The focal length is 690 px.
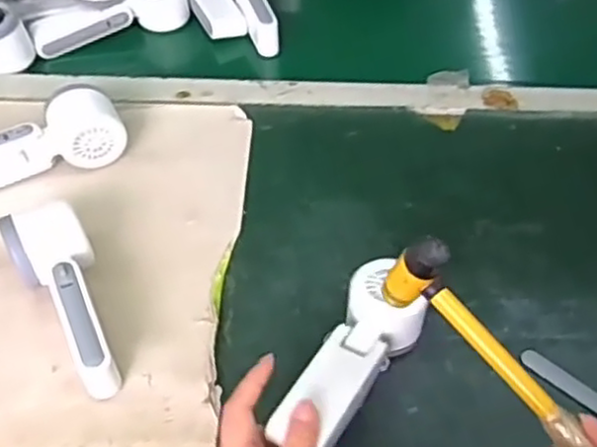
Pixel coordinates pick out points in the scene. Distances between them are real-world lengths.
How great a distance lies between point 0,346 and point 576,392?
439mm

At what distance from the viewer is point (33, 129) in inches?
25.43

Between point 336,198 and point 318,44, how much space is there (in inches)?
55.22

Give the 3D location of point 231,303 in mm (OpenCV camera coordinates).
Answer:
(-51, 67, 569)

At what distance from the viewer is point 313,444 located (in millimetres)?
413

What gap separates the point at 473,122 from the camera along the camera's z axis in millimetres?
699

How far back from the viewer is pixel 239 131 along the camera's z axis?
2.279 feet

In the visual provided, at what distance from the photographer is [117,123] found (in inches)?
25.85

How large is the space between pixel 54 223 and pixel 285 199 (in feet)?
0.638

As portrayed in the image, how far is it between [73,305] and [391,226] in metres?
0.271

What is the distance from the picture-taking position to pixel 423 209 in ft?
2.084

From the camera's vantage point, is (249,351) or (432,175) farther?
(432,175)

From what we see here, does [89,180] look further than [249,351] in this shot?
Yes

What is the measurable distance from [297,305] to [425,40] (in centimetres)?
140.1

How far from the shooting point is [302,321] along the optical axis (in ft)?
1.804

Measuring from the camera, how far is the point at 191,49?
0.845m

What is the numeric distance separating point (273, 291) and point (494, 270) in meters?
0.187

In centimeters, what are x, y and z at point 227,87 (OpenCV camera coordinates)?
(-6.8, -13.7, 74.3)

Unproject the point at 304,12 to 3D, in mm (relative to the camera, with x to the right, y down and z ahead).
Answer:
(29, -560, 1929)

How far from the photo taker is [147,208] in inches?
24.90
